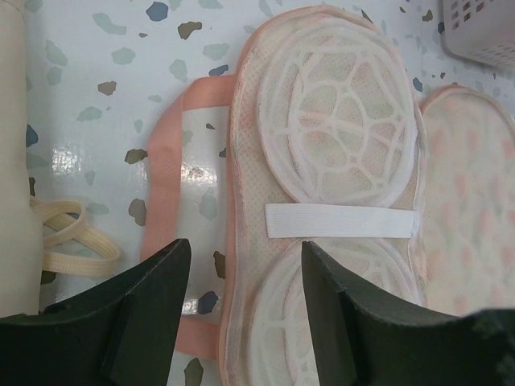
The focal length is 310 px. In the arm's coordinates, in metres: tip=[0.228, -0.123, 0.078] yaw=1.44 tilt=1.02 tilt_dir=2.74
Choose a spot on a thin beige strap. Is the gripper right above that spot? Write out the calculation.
Thin beige strap: pixel (68, 228)
Where the gripper would land: (208, 242)
Offset right in the picture ≈ -0.080 m
Offset up in the picture ≈ 0.009 m
Picture right, in the arm's axes = (cos(yaw), sin(yaw)) = (cos(1.44), sin(1.44)) = (0.130, 0.991)
Picture up, in the arm's axes = (-sin(yaw), cos(yaw)) = (-0.991, 0.130)
Move = offset right * picture right + offset up * picture up = -0.080 * (0.130, 0.991) + 0.009 * (-0.991, 0.130) = (-0.019, -0.078) m
Target = tip + move = (0.228, -0.123) + (-0.019, -0.078) = (0.209, -0.201) m
Distance to move = sqrt((-0.019)^2 + (-0.078)^2) = 0.080 m
Lined up (within 0.02 m)? 0.080 >= 0.02, so no
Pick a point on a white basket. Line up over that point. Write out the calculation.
White basket: pixel (479, 26)
Where the gripper would land: (208, 242)
Offset right in the picture ≈ 0.237 m
Offset up in the picture ≈ 0.199 m
Picture right, in the arm's axes = (cos(yaw), sin(yaw)) = (cos(1.44), sin(1.44)) = (0.130, 0.991)
Picture up, in the arm's axes = (-sin(yaw), cos(yaw)) = (-0.991, 0.130)
Move = offset right * picture right + offset up * picture up = 0.237 * (0.130, 0.991) + 0.199 * (-0.991, 0.130) = (-0.166, 0.261) m
Target = tip + move = (0.228, -0.123) + (-0.166, 0.261) = (0.062, 0.138) m
Distance to move = sqrt((-0.166)^2 + 0.261^2) = 0.309 m
Lined up before moving (within 0.02 m)? 0.309 >= 0.02, so no
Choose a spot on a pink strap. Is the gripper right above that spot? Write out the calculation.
Pink strap: pixel (197, 337)
Where the gripper would land: (208, 242)
Offset right in the picture ≈ -0.008 m
Offset up in the picture ≈ -0.057 m
Picture right, in the arm's axes = (cos(yaw), sin(yaw)) = (cos(1.44), sin(1.44)) = (0.130, 0.991)
Picture up, in the arm's axes = (-sin(yaw), cos(yaw)) = (-0.991, 0.130)
Move = offset right * picture right + offset up * picture up = -0.008 * (0.130, 0.991) + (-0.057) * (-0.991, 0.130) = (0.055, -0.015) m
Target = tip + move = (0.228, -0.123) + (0.055, -0.015) = (0.283, -0.138) m
Distance to move = sqrt(0.055^2 + (-0.015)^2) = 0.057 m
Lined up (within 0.02 m)? 0.057 >= 0.02, so no
